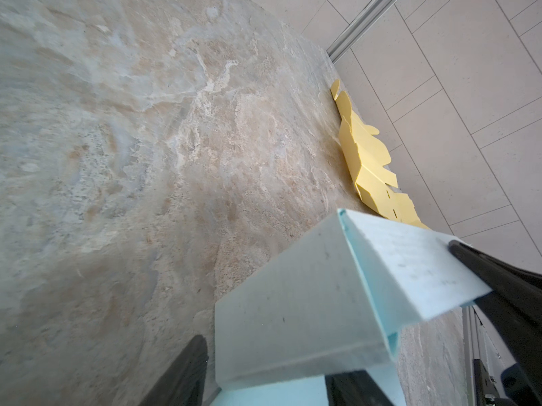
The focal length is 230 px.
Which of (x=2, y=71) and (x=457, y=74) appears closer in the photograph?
(x=2, y=71)

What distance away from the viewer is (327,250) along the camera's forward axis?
79 millimetres

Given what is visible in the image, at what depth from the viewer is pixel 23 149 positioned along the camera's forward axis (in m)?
0.109

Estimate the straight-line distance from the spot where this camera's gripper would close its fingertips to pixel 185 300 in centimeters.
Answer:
6.0

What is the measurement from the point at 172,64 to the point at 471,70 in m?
0.667

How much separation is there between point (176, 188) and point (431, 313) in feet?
0.490

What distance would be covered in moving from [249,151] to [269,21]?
334mm

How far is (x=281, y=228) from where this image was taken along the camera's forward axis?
0.704 feet

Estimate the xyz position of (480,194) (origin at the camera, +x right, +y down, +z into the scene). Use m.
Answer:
(0.513, -0.018, 0.575)

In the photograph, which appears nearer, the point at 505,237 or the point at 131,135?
the point at 131,135

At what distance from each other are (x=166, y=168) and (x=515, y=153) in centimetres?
72.7

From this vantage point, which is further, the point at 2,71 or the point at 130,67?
the point at 130,67

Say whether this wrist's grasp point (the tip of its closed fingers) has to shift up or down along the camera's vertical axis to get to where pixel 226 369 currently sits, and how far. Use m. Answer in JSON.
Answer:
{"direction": "down", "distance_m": 0.024}

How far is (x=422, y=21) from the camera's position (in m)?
0.588

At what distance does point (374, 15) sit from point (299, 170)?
59.2 cm

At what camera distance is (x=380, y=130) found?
0.679 metres

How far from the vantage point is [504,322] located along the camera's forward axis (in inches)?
4.09

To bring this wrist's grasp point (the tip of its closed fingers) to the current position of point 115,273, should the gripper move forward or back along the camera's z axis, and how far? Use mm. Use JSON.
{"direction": "forward", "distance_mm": 21}

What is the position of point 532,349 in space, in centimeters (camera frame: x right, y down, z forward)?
(11.0, 5.7, 9.5)

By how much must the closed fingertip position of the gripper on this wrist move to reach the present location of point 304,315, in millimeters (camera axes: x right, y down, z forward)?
(15, -19, -12)

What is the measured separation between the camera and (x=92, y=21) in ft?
0.553

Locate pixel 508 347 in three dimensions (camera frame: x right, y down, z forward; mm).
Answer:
(107, 61, 102)

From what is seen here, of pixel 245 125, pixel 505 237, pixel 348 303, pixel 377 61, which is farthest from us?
pixel 377 61

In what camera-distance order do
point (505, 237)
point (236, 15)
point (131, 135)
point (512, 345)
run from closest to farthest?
point (512, 345) → point (131, 135) → point (236, 15) → point (505, 237)

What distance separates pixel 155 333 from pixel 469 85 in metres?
0.754

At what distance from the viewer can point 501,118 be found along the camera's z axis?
0.536 metres

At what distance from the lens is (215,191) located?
179 millimetres
